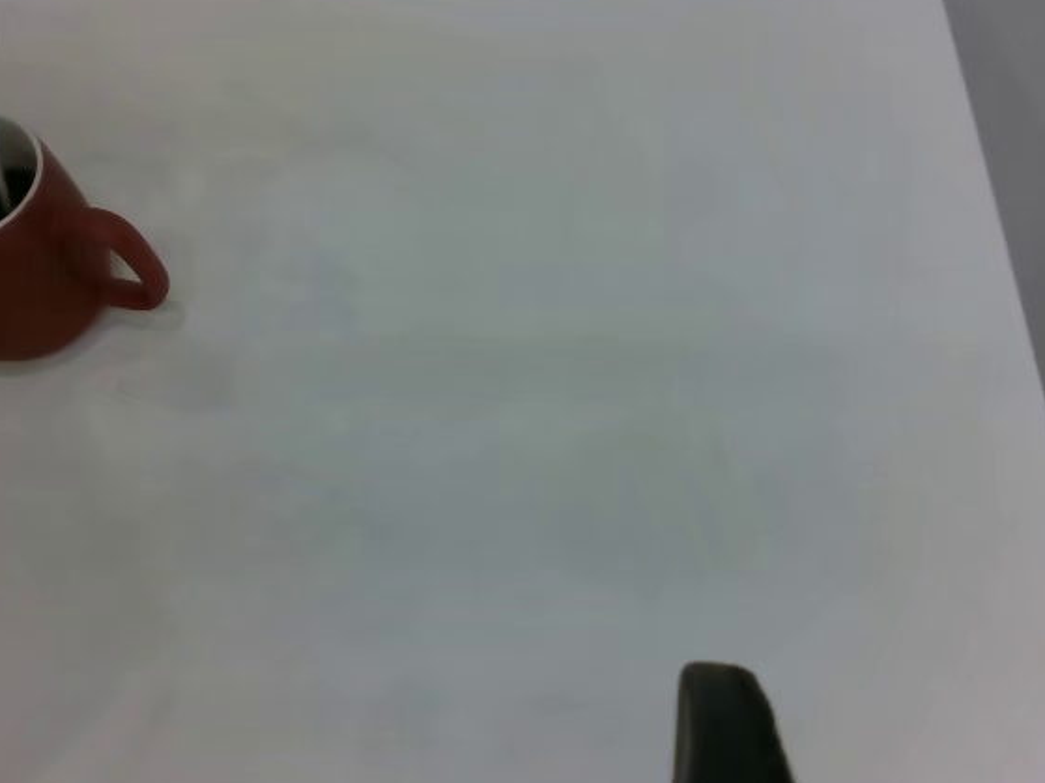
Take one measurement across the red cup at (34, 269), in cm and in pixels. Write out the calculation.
Actual size ≈ 10.7 cm
Endpoints: (34, 137), (34, 357)
Size in pixels = 357 - 137 = 220 px
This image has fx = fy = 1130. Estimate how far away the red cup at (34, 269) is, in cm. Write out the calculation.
Depth = focal length · actual size / size in pixels = 1130 · 10.7 / 220 = 55.0 cm
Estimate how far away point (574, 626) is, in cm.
50.2
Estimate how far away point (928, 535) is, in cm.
52.5
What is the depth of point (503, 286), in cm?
59.2
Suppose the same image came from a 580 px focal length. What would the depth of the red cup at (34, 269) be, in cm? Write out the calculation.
Depth = focal length · actual size / size in pixels = 580 · 10.7 / 220 = 28.2 cm
